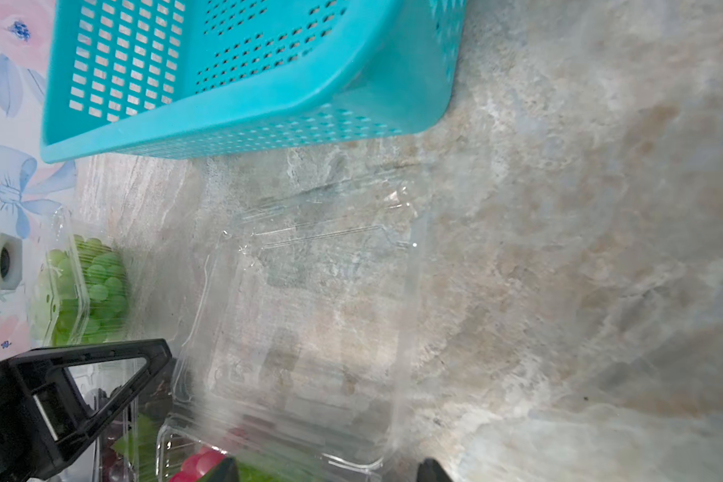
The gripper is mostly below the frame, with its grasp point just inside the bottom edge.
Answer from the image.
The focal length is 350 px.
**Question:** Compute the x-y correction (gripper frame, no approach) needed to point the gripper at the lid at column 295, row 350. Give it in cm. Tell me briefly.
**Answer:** You'd move 3.3 cm to the left and 6.3 cm down.

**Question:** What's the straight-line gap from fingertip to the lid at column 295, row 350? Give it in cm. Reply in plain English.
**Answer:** Distance from the fingertips to the lid at column 295, row 350: 15.4 cm.

